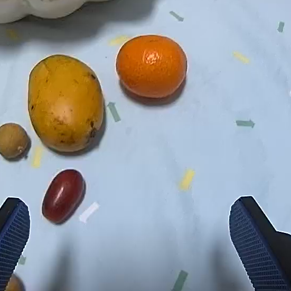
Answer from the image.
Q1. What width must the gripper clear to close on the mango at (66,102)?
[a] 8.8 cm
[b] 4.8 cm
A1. [b] 4.8 cm

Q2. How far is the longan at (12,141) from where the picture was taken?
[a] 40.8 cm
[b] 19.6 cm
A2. [b] 19.6 cm

